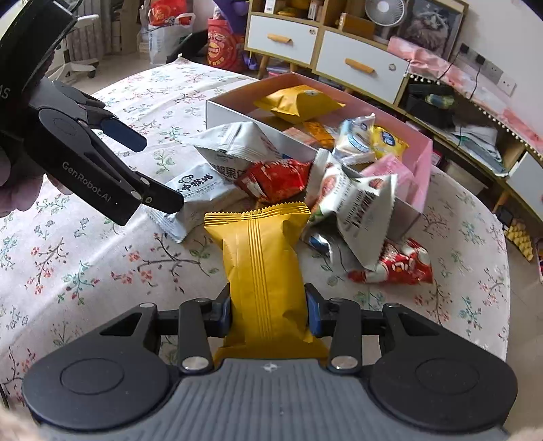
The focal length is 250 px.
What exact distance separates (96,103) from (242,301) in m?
0.215

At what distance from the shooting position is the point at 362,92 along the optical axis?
0.874m

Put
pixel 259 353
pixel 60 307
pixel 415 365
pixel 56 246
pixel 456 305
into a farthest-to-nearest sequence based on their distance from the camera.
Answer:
pixel 456 305 > pixel 56 246 > pixel 60 307 > pixel 259 353 > pixel 415 365

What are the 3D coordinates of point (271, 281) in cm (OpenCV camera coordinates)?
(0.1, 2.4, 11.9)

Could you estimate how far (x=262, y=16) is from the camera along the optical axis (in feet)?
2.809

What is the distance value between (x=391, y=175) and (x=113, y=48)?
8.809ft

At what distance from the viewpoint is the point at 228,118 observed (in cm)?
25.2

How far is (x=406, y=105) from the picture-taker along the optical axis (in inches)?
31.43

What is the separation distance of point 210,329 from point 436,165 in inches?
43.16

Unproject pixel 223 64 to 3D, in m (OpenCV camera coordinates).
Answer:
(-0.266, -0.958, 1.210)

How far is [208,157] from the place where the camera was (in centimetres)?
21.1

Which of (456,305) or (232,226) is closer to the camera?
(232,226)

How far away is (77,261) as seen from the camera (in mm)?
167

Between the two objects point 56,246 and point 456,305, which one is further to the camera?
point 456,305

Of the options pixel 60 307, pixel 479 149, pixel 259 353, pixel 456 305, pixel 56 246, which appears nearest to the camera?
pixel 259 353

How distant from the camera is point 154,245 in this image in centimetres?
18.7

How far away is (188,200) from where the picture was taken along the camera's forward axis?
0.633 feet

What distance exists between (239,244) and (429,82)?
98.3 cm

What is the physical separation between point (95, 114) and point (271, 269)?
0.195m

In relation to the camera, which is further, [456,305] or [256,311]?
[456,305]

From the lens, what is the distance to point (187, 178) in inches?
8.40

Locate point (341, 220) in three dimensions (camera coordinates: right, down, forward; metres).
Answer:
(0.052, -0.007, 0.177)

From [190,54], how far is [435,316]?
1.811 metres
